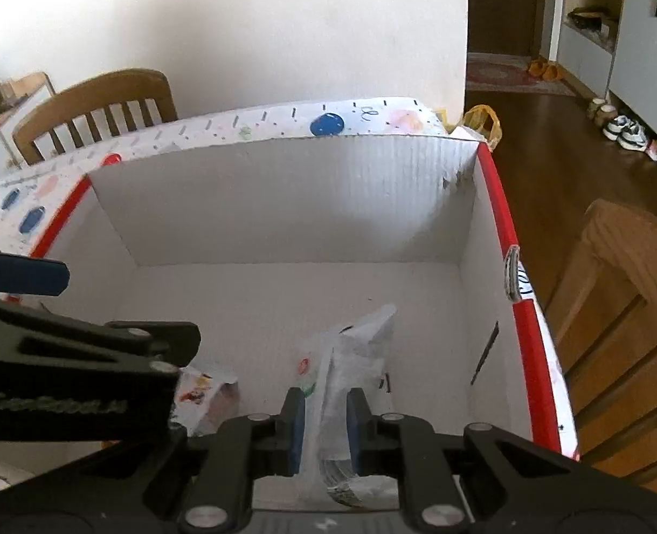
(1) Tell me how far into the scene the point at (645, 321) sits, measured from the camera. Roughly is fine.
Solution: Approximately 0.30 m.
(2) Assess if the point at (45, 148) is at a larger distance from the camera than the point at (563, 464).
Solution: Yes.
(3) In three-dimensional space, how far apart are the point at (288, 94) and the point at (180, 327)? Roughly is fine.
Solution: Approximately 1.13 m.
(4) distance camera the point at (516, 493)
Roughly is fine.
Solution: Approximately 0.06 m.
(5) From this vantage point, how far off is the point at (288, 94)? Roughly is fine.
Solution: Approximately 1.13 m.
